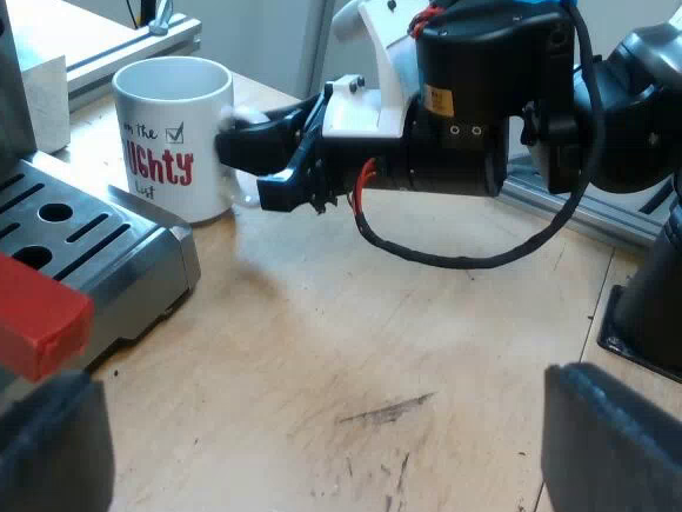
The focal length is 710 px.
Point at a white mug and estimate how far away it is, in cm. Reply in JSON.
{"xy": [173, 153], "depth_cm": 47.2}
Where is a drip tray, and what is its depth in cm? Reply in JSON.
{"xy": [89, 241], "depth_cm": 40.9}
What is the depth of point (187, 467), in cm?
37.4
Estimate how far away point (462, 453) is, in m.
0.411
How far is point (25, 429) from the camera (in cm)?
9.4
